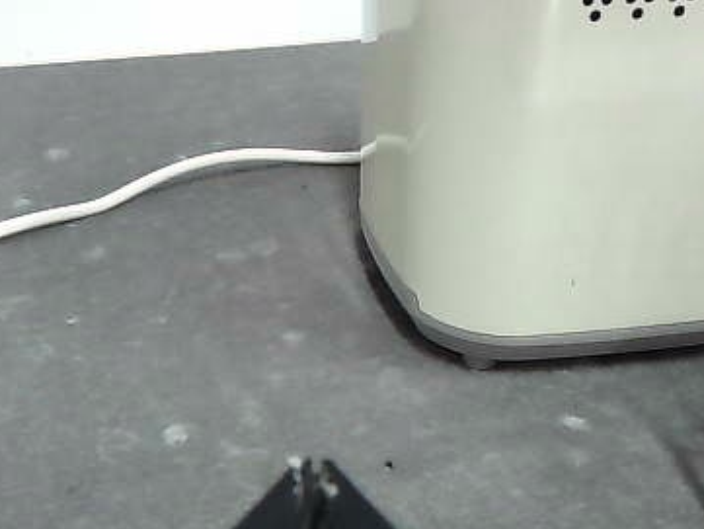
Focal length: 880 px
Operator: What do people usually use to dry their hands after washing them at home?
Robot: A towel
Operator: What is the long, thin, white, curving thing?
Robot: A power cord
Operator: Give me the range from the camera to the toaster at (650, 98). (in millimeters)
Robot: 295 mm
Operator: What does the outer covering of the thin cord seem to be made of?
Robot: White plastic or rubber
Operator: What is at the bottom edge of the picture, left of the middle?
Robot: It looks like the dark tips of the robot's gripper.
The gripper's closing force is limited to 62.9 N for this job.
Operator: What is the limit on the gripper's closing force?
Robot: 62.9 N
